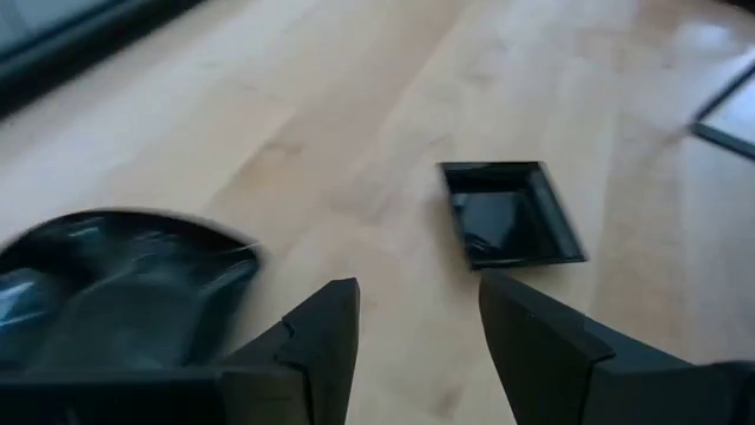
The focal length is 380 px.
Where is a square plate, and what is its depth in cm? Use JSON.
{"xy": [509, 215], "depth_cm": 19.9}
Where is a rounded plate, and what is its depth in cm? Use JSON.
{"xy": [118, 283], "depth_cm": 14.3}
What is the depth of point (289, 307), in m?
0.161
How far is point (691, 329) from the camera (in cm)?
18.3
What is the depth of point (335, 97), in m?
0.238
